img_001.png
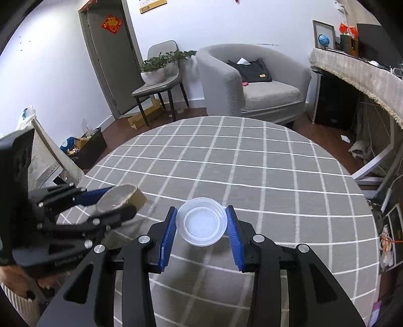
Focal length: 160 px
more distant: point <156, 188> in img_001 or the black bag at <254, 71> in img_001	The black bag at <254, 71> in img_001
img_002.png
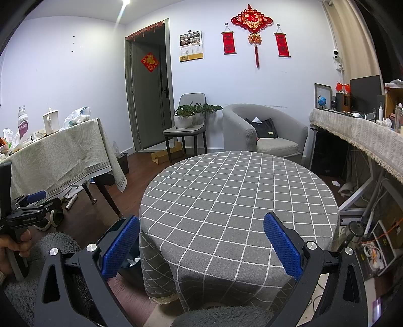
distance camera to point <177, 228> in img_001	11.5cm
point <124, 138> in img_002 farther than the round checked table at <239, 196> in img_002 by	191.1cm
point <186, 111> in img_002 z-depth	146.3cm
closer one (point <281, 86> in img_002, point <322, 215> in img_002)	Point <322, 215> in img_002
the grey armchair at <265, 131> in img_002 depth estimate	140.7cm
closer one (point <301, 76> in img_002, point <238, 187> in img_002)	Point <238, 187> in img_002
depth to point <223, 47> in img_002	138.1cm
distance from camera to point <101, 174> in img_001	24.4cm
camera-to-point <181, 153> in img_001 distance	23.7cm
